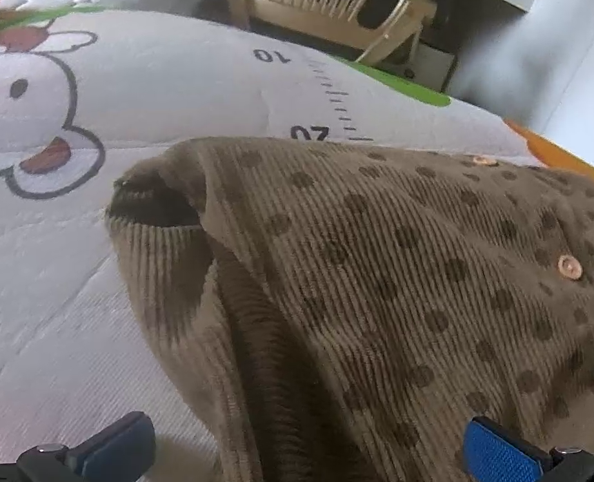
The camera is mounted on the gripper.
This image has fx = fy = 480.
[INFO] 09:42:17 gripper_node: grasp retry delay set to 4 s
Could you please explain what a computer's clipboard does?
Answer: It temporarily holds copied or cut data so that it can be pasted elsewhere.
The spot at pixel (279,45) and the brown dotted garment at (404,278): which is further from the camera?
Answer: The spot at pixel (279,45)
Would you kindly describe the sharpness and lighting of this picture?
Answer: The picture is a little soft, with muted indoor light and a darker area near the top.
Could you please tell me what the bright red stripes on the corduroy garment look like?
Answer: It has dark dots, not red stripes.
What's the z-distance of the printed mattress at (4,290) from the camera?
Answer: 17.6 centimetres
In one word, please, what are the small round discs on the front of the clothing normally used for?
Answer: Fastening
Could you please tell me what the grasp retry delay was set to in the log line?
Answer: The grasp retry delay was set to 4 s.
